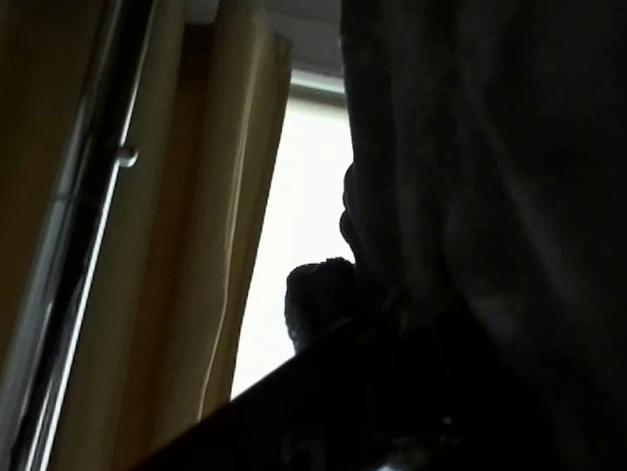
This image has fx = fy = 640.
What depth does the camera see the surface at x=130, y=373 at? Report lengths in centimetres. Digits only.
102.8
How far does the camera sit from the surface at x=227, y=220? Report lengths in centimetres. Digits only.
110.5
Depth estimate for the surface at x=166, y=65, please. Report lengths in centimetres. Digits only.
112.8
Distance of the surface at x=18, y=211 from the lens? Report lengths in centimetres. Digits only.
105.1
